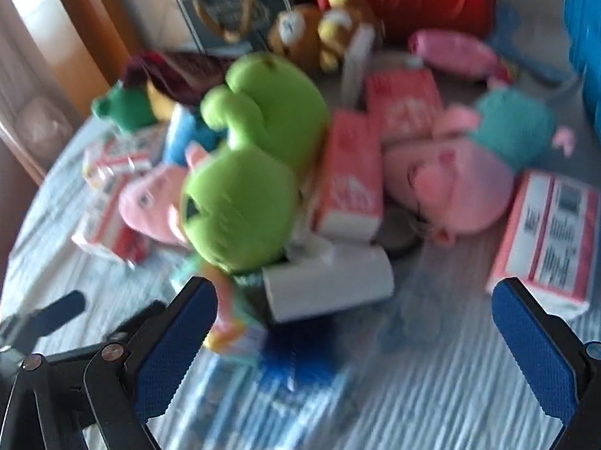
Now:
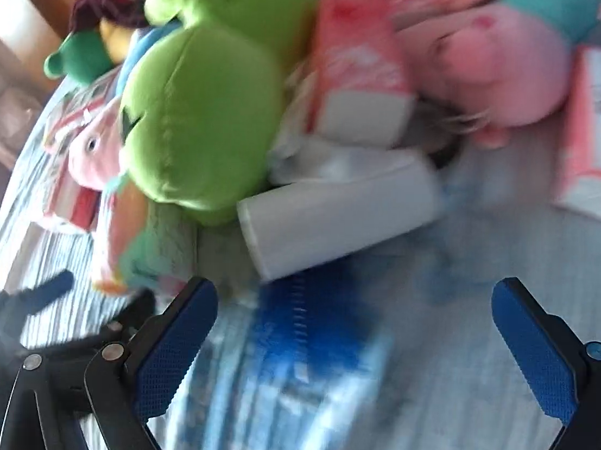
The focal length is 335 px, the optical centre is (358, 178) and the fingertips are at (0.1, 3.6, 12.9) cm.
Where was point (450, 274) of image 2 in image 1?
[401, 332]
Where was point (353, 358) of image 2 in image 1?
[326, 380]
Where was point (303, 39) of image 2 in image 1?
[317, 150]
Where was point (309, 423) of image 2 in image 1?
[290, 421]
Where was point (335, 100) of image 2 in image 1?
[332, 214]
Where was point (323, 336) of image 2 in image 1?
[308, 363]
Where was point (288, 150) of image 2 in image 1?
[299, 242]
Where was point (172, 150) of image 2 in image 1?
[227, 238]
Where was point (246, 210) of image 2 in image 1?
[267, 276]
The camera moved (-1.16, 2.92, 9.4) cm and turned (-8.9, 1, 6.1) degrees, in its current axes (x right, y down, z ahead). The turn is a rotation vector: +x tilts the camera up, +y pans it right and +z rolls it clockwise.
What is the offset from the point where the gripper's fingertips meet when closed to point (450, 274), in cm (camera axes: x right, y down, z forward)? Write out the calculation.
Match in image 1: (401, 332)
Lens distortion: significant, but it mostly cancels in the depth
With the camera's turn undone = (401, 332) rotated by (8.9, -1, -6.1) degrees = (405, 268)
Shift in x = 405 − 450 = -45 px
Pixels from centre = 405 − 358 = 47 px
Depth = (focal length × move right − pixels from centre × move ahead) / shift = (335 × (-1.16) − 47 × 9.4) / (-45) = (-388.6 − 441.8) / (-45) = -830.4 / (-45) = 18.5 cm
Right of the camera ≈ 5.4 cm
Down from the camera ≈ 5.6 cm
Offset = (right, down, depth) − fingertips = (5.4, 5.6, 18.5) − (0.1, 3.6, 12.9) = (5.3, 2.0, 5.6) cm
Would the fingertips close on that exact spot? no
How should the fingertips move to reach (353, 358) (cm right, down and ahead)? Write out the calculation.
Match in image 1: (326, 380)
Lens distortion: too large to triangulate
Depth by eye ≈ 17.2 cm
Right of the camera ≈ -0.3 cm
Down from the camera ≈ 10.3 cm
Offset = (right, down, depth) − fingertips = (-0.3, 10.3, 17.2) − (0.1, 3.6, 12.9) = (-0.4, 6.7, 4.3) cm
Would the fingertips close on that exact spot? no
